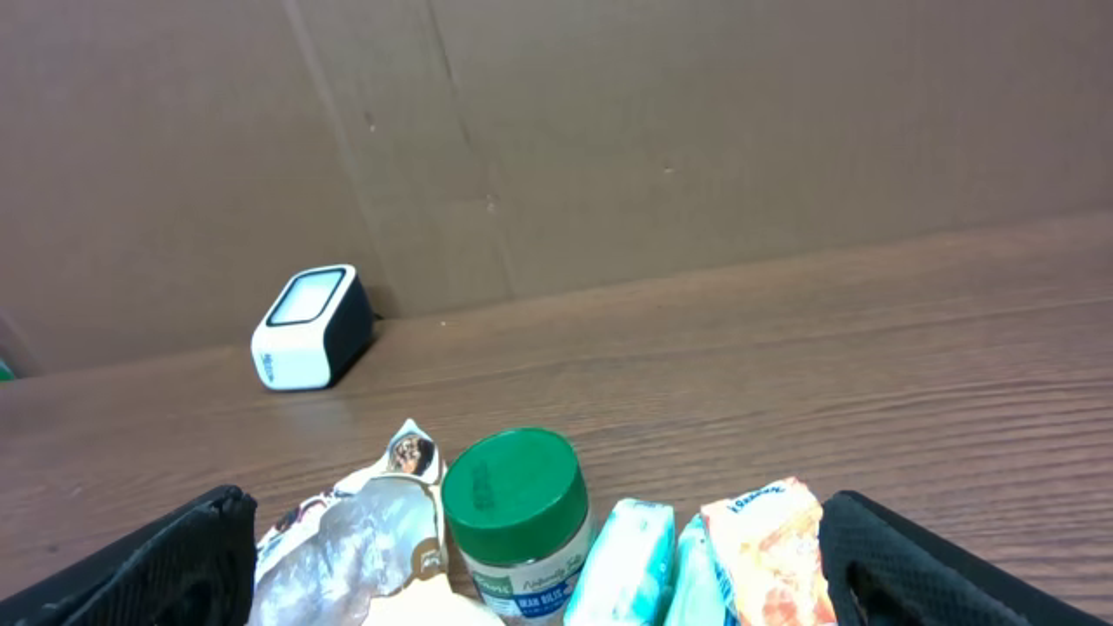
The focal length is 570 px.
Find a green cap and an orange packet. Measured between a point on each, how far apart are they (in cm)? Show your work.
Green cap: pixel (515, 489), depth ≈ 25.3 cm
Orange packet: pixel (762, 522), depth ≈ 24.9 cm
Gap in the image plane ≈ 11.1 cm
Depth gap = 25.3 - 24.9 = 0.4 cm
Total distance = sqrt(gap in the image plane^2 + depth gap^2) = sqrt(11.1^2 + 0.4^2) = 11.1 cm
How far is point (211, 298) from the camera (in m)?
0.738
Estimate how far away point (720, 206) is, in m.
0.581
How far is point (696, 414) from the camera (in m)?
0.400
